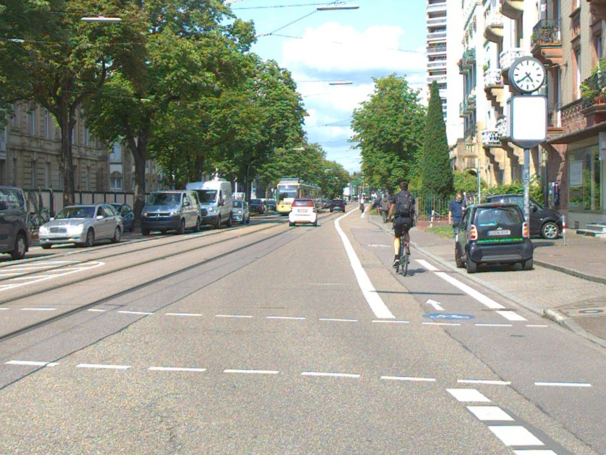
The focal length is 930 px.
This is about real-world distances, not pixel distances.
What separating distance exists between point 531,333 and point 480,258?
10676mm

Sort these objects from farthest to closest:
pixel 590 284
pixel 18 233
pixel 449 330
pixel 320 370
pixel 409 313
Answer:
pixel 18 233 → pixel 590 284 → pixel 409 313 → pixel 449 330 → pixel 320 370

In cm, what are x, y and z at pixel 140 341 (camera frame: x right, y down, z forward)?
(-176, 118, 1017)

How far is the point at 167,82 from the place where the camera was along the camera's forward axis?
49371 mm

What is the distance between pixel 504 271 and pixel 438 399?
13443 mm

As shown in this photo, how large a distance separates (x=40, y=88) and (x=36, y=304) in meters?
28.8

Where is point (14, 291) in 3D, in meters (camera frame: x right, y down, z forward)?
(-4.71, 1.00, 15.31)

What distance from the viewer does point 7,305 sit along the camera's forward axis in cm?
1339

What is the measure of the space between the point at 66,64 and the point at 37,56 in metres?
2.17

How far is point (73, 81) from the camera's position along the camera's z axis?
42131 mm

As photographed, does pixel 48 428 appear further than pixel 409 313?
No

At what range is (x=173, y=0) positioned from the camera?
166 feet

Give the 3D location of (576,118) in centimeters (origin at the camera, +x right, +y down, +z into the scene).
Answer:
(1123, -427, 3802)

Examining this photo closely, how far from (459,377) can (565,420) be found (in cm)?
167

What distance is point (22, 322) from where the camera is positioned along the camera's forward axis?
11439 mm

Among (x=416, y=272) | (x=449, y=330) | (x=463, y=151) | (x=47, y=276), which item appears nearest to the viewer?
(x=449, y=330)

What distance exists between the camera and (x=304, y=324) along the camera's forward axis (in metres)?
11.6

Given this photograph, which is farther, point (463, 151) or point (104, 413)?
point (463, 151)

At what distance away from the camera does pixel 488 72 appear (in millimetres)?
57066

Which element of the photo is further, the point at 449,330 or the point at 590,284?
the point at 590,284

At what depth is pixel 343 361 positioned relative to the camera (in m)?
8.94

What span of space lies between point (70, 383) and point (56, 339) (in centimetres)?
253

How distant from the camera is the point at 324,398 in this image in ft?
23.5
